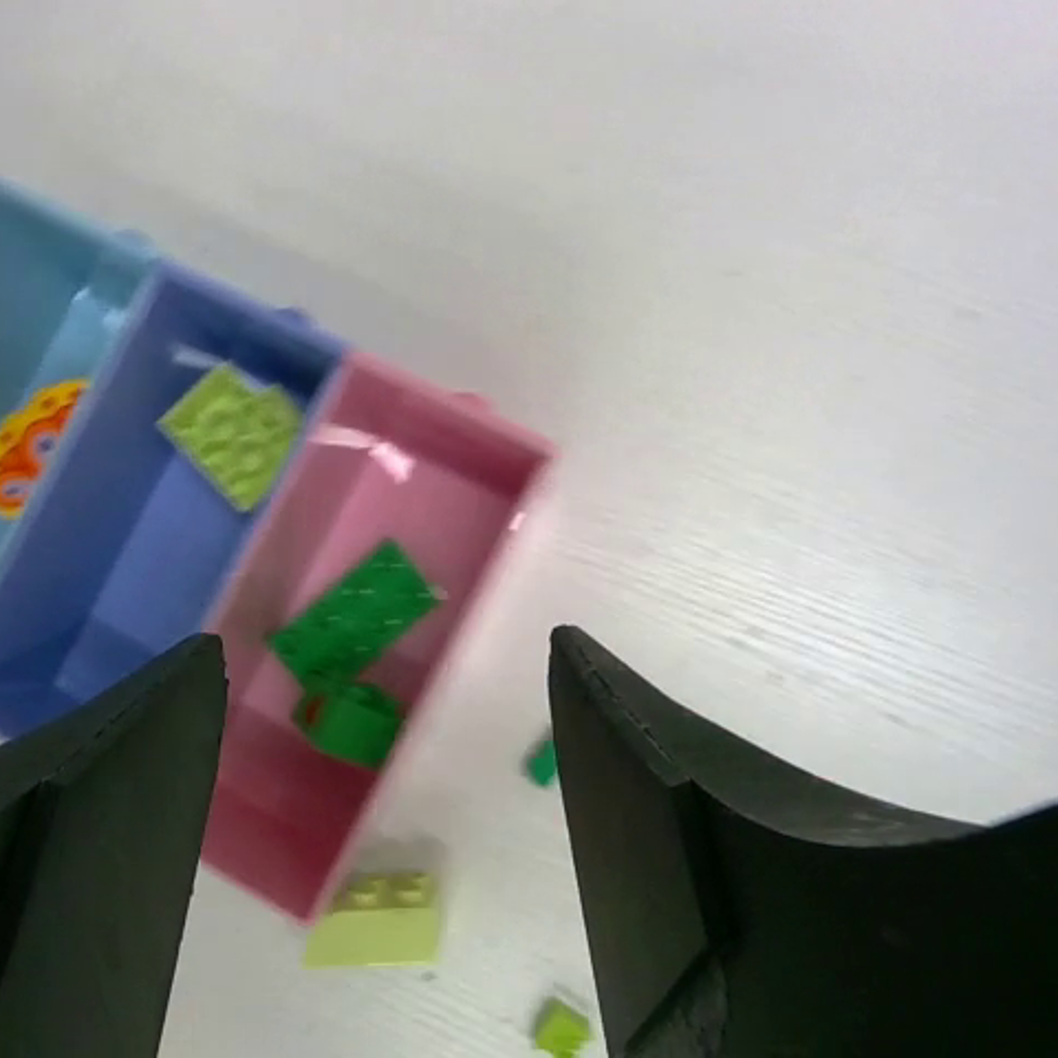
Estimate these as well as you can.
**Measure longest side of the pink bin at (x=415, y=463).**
167 mm

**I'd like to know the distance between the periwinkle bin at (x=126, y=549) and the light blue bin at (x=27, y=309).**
105 mm

